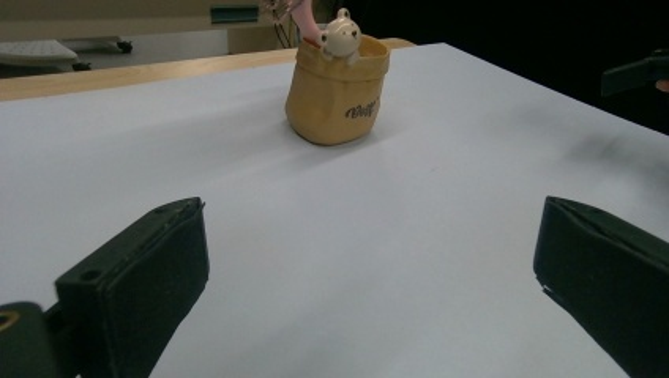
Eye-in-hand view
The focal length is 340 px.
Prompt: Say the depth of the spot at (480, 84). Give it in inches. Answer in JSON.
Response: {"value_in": 19.3}

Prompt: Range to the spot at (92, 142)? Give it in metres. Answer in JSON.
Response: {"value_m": 0.255}

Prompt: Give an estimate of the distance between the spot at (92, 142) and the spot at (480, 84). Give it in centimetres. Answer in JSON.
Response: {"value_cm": 47.0}

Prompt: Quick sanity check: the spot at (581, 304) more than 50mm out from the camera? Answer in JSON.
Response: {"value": true}

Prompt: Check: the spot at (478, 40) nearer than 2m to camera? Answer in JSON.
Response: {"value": true}

